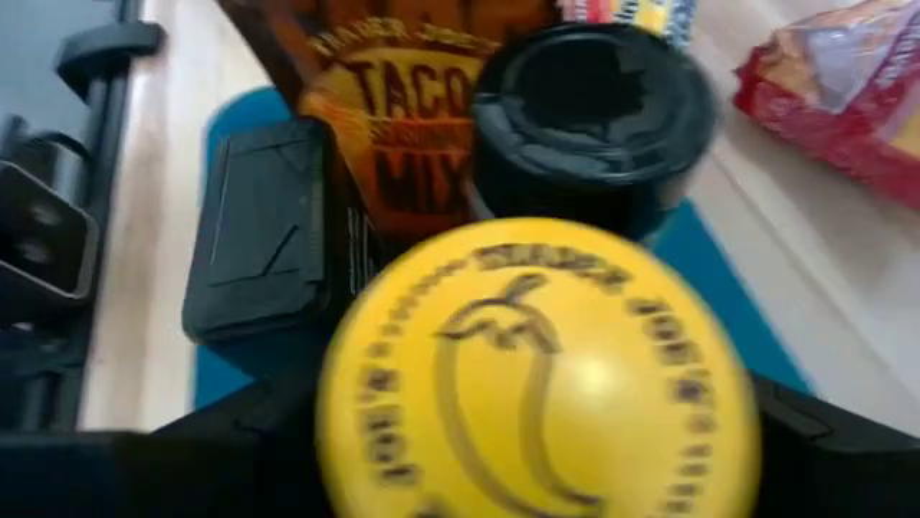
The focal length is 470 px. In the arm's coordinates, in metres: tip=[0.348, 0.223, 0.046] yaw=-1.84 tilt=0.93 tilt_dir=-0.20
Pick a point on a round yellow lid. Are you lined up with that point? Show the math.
Round yellow lid: at (535, 390)
Where the gripper would land, going straight down: (505, 340)
Error right in the picture: about 0.003 m
Error up in the picture: about -0.026 m
Picture right, in the arm's axes = (cos(yaw), sin(yaw)) = (cos(-1.84), sin(-1.84)) = (-0.266, -0.964)
Picture up, in the arm's axes = (-sin(yaw), cos(yaw)) = (0.964, -0.266)
Move = error right * picture right + error up * picture up = 0.003 * (-0.266, -0.964) + (-0.026) * (0.964, -0.266) = (-0.026, 0.004) m
Goal = tip + move = (0.348, 0.223) + (-0.026, 0.004) = (0.322, 0.227) m
Length of the move = sqrt((-0.026)^2 + 0.004^2) = 0.026 m
Lined up (within 0.02 m)? 0.026 >= 0.02, so no
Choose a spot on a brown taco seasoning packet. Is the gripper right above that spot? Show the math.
Brown taco seasoning packet: at (371, 62)
Where the gripper would land, going straight down: (505, 340)
Error right in the picture: about -0.028 m
Error up in the picture: about 0.058 m
Picture right, in the arm's axes = (cos(yaw), sin(yaw)) = (cos(-1.84), sin(-1.84)) = (-0.266, -0.964)
Picture up, in the arm's axes = (-sin(yaw), cos(yaw)) = (0.964, -0.266)
Move = error right * picture right + error up * picture up = -0.028 * (-0.266, -0.964) + 0.058 * (0.964, -0.266) = (0.063, 0.012) m
Goal = tip + move = (0.348, 0.223) + (0.063, 0.012) = (0.411, 0.235) m
Length of the move = sqrt(0.063^2 + 0.012^2) = 0.064 m
Lined up (within 0.02 m)? 0.064 >= 0.02, so no
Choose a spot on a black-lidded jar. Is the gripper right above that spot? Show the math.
Black-lidded jar: at (595, 114)
Where the gripper would land, going straight down: (505, 340)
Error right in the picture: about 0.018 m
Error up in the picture: about 0.022 m
Picture right, in the arm's axes = (cos(yaw), sin(yaw)) = (cos(-1.84), sin(-1.84)) = (-0.266, -0.964)
Picture up, in the arm's axes = (-sin(yaw), cos(yaw)) = (0.964, -0.266)
Move = error right * picture right + error up * picture up = 0.018 * (-0.266, -0.964) + 0.022 * (0.964, -0.266) = (0.016, -0.023) m
Goal = tip + move = (0.348, 0.223) + (0.016, -0.023) = (0.364, 0.200) m
Length of the move = sqrt(0.016^2 + (-0.023)^2) = 0.028 m
Lined up (within 0.02 m)? 0.028 >= 0.02, so no
